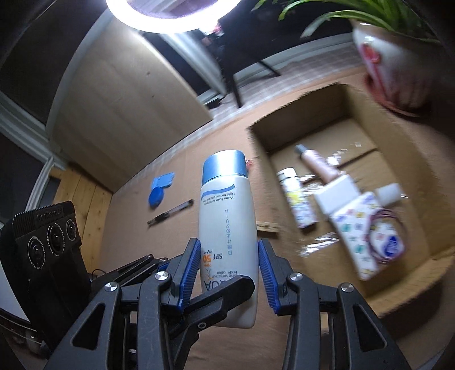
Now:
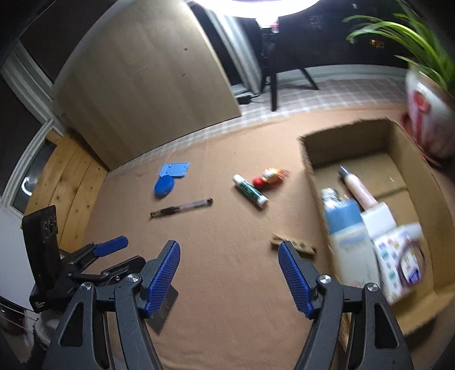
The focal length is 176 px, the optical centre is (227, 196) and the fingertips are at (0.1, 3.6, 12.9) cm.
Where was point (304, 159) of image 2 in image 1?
[255, 146]
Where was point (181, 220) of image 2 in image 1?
[171, 223]
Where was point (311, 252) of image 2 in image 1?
[276, 231]
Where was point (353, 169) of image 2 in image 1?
[313, 143]
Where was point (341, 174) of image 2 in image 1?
[298, 153]
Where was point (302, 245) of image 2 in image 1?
[267, 226]
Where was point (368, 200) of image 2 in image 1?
[327, 172]
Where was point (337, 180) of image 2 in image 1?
[297, 159]
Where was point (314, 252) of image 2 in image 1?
[278, 231]
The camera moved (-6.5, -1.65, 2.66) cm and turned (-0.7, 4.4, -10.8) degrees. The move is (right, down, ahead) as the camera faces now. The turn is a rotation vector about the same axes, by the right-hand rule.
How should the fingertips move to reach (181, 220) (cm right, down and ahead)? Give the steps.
Same point in image 1: (171, 223)
Lens distortion: too large to triangulate
Depth ≈ 30.9 cm
Right of the camera ≈ -8.3 cm
Down from the camera ≈ 4.2 cm
From the fingertips = (right, down, depth) - fingertips = (-8.3, 4.2, 30.9) - (0.1, 3.6, 12.9) = (-8.4, 0.6, 18.0) cm
Between the fingers? no
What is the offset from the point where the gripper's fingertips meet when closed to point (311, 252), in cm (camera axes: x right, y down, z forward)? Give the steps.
Same point in image 1: (276, 231)
Lens distortion: too large to triangulate
Depth ≈ 18.8 cm
Right of the camera ≈ 10.1 cm
Down from the camera ≈ 6.8 cm
From the fingertips = (right, down, depth) - fingertips = (10.1, 6.8, 18.8) - (0.1, 3.6, 12.9) = (10.0, 3.2, 5.9) cm
Between the fingers? no
